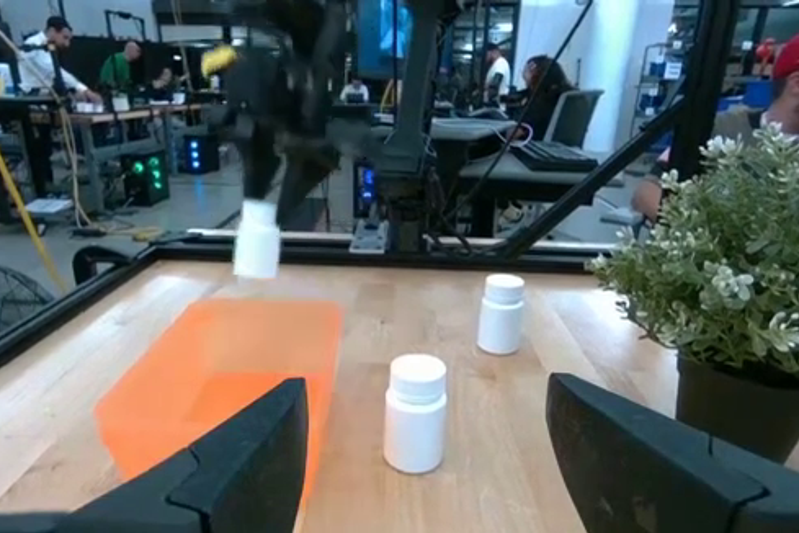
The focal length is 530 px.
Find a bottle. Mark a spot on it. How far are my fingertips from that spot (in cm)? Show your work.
Where the fingertips would meet: pixel (424, 392), depth: about 11.0 cm
Bottle: pixel (415, 394), depth: about 32.8 cm
Forward = object depth - fingertip depth = 32.8 - 11.0 = 21.8 cm
Right of the fingertips: about 1.5 cm
Down from the fingertips: about 3.9 cm
Distance = sqrt(forward^2 + right^2 + down^2) = sqrt(21.8^2 + 1.5^2 + 3.9^2) = 22.2 cm
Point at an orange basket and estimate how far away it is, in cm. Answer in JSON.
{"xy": [242, 344], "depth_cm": 45.9}
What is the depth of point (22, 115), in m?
3.643
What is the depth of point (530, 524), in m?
0.308
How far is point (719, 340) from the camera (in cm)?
29.4
